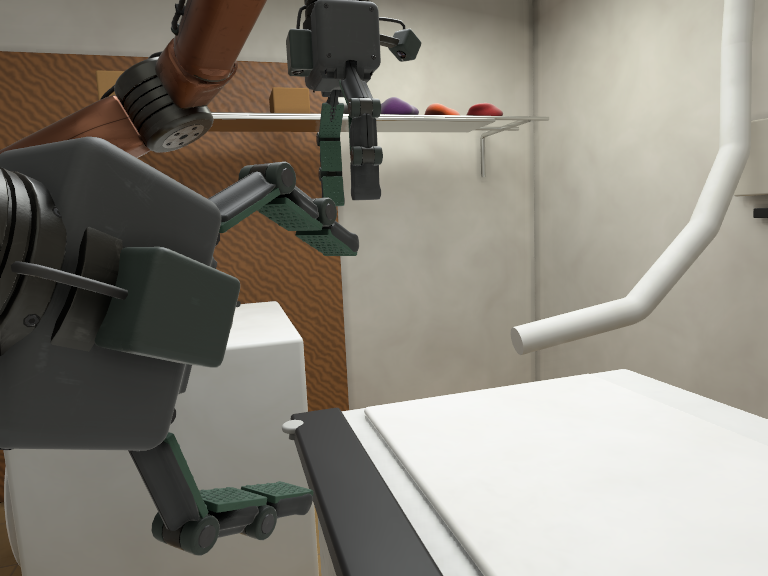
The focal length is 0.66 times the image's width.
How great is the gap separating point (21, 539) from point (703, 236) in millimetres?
2143

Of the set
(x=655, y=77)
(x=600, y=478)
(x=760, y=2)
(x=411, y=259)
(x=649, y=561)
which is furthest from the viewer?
(x=411, y=259)

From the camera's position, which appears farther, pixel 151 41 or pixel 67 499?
pixel 151 41

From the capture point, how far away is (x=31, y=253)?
13.9 centimetres

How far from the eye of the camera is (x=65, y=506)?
4.486ft

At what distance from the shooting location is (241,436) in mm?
1481

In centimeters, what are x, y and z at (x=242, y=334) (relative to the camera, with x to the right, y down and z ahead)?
(-42.9, 14.1, 156.7)

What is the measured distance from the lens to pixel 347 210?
2.883m

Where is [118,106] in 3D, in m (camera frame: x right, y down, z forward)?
(-0.359, -0.245, 0.699)

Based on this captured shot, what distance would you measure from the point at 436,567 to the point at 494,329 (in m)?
2.869

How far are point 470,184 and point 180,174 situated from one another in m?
1.609

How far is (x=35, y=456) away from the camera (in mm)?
1333

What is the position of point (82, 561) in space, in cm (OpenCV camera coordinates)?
(-81.3, 73.7, 139.5)

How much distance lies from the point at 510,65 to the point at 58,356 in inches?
130.75

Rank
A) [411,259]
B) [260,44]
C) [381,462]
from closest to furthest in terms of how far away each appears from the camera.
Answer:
[381,462] < [260,44] < [411,259]

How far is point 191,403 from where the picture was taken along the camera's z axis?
1431mm

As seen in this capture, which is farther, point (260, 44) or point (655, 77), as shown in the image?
point (260, 44)

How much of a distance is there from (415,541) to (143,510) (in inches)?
48.63

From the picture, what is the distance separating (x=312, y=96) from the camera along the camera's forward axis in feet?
8.911

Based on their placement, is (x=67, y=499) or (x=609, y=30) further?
(x=609, y=30)

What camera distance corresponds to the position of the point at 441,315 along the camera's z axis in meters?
3.120

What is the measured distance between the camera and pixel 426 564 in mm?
443

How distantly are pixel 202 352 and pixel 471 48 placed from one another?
3.199m
